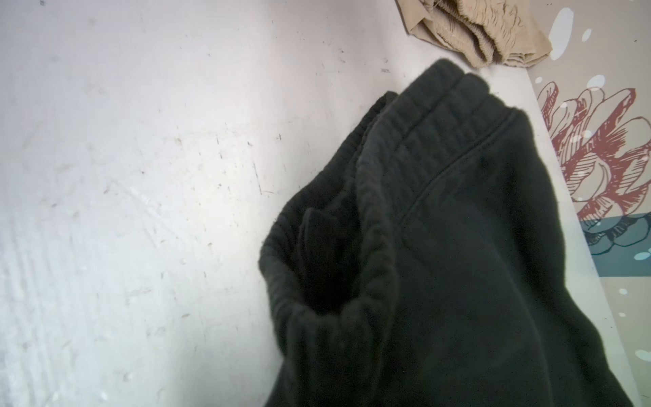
So how far away from us is the point at (308, 61) in this picture? Use cm. Digits only.
=> 15.7
Where along the depth axis is the point at (214, 75), counting from the camera? Use cm. Digits only.
=> 12.3
Where along the depth axis is the point at (137, 92), counting from the camera? Use cm. Digits only.
=> 10.4
Find the depth of the point at (112, 174). Use cm. Digits only.
=> 9.4
